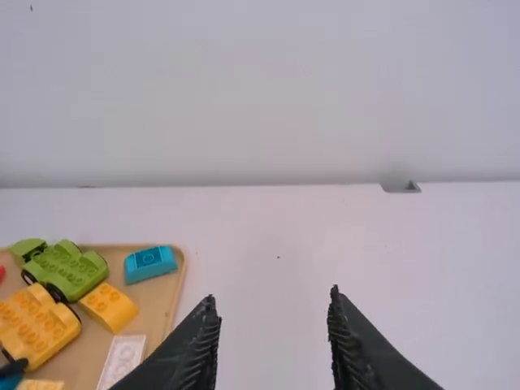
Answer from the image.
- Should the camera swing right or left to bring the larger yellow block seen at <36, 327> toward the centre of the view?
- left
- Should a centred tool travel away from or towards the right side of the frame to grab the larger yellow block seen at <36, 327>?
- away from
